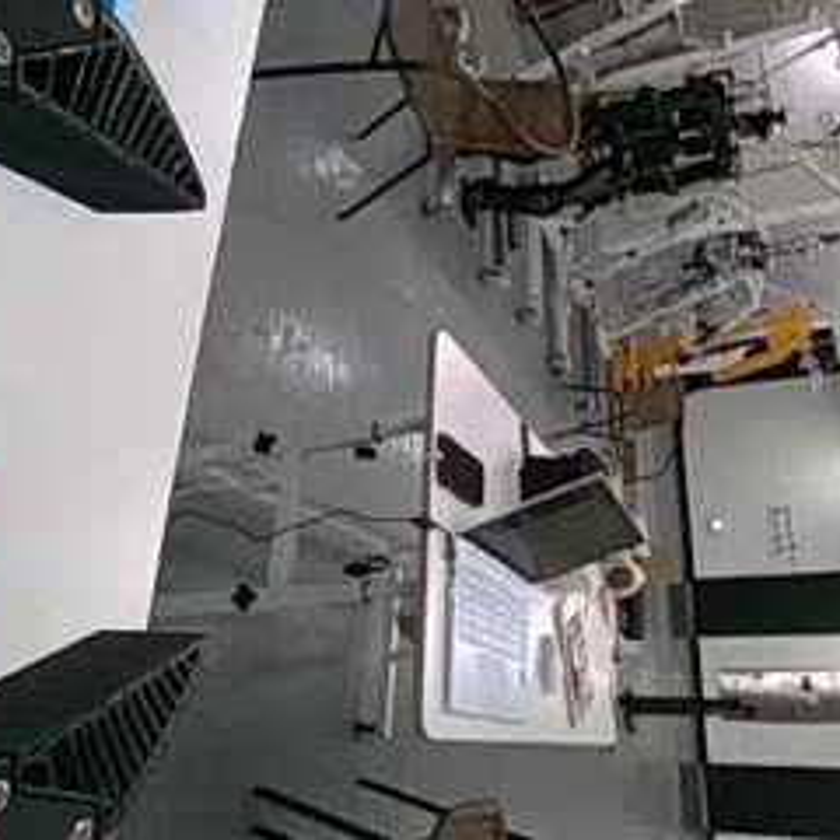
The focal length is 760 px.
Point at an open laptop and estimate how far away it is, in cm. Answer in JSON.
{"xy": [561, 530], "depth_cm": 119.8}
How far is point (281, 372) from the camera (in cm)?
201.7
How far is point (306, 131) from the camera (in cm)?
226.2
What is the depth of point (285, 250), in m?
2.091
